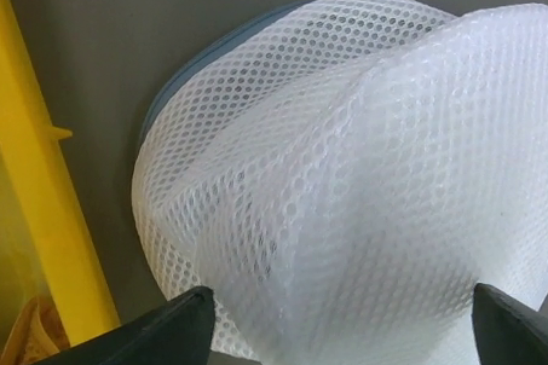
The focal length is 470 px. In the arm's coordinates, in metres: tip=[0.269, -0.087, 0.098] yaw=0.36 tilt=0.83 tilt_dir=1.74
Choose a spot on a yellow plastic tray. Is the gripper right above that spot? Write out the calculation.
Yellow plastic tray: at (18, 242)
Going straight down, the gripper lands at: (340, 297)
Offset right in the picture ≈ -0.127 m
Offset up in the picture ≈ 0.014 m
Picture right, in the arm's axes = (cos(yaw), sin(yaw)) = (cos(0.36), sin(0.36)) = (0.936, 0.352)
Picture up, in the arm's axes = (-sin(yaw), cos(yaw)) = (-0.352, 0.936)
Move = offset right × picture right + offset up × picture up = -0.127 × (0.936, 0.352) + 0.014 × (-0.352, 0.936) = (-0.124, -0.032) m
New position = tip + move = (0.269, -0.087) + (-0.124, -0.032) = (0.145, -0.119) m
Distance to move = √((-0.124)² + (-0.032)²) = 0.128 m
Lined up (within 0.02 m)? 0.128 ≥ 0.02, so no
